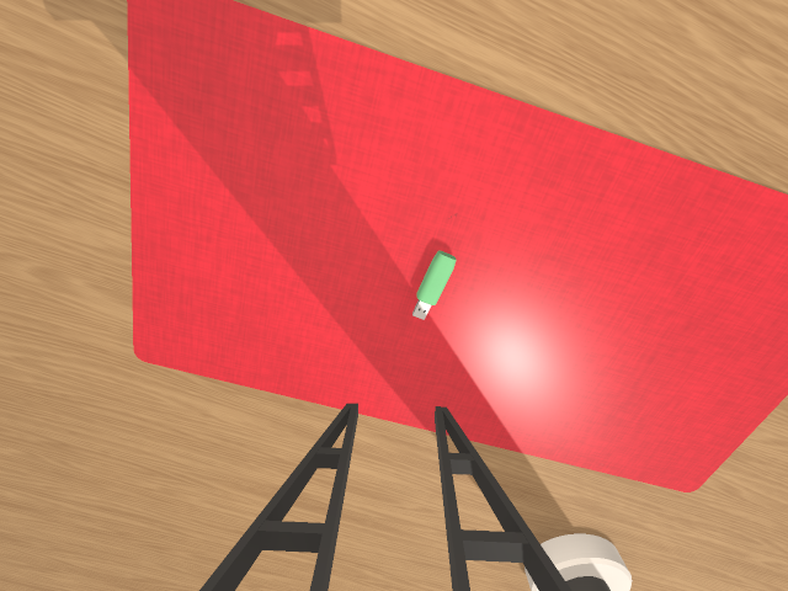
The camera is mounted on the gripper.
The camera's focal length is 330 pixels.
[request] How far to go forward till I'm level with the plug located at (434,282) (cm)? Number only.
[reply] 9.7
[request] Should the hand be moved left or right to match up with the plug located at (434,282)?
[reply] right
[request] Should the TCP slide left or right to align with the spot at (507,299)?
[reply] right
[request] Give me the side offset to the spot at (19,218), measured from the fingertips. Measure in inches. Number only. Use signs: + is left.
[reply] 9.2
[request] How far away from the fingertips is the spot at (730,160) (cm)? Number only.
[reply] 22.8
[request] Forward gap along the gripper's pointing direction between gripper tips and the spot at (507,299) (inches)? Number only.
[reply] 4.3
